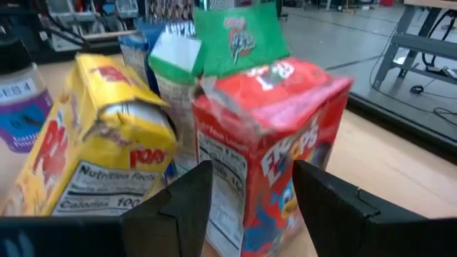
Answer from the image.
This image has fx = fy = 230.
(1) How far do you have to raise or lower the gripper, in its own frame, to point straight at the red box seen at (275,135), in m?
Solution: In the wrist view, the vertical jog that puts the tool tip in line with the red box seen at (275,135) is 0.025 metres up.
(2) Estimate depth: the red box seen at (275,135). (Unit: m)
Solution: The range from the camera to the red box seen at (275,135) is 0.082 metres.
